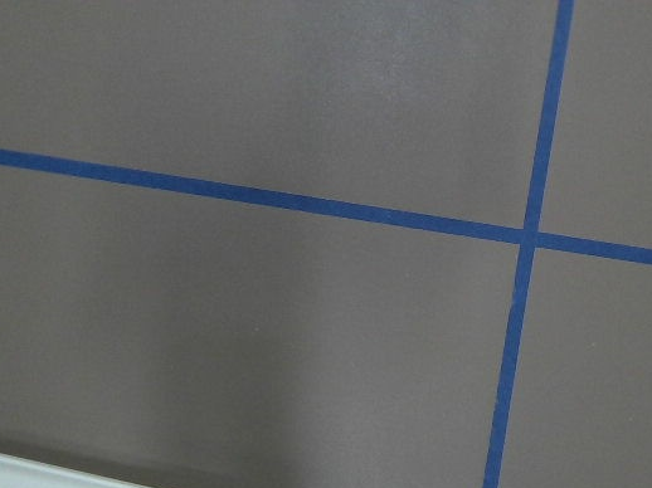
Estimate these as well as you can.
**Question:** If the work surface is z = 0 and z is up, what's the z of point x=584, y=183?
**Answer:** About 0.000 metres

